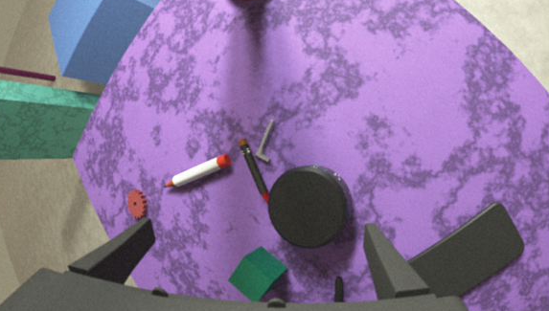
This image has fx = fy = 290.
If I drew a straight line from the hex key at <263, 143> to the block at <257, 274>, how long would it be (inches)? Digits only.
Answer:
5.8
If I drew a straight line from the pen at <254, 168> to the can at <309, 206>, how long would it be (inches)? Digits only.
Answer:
3.4
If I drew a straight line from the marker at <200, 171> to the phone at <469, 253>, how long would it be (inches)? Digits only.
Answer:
12.8
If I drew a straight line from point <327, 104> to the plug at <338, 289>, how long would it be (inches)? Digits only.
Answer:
8.0
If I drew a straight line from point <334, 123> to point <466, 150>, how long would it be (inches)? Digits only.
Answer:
5.6
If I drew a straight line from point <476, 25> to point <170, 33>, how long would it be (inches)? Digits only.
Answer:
16.5
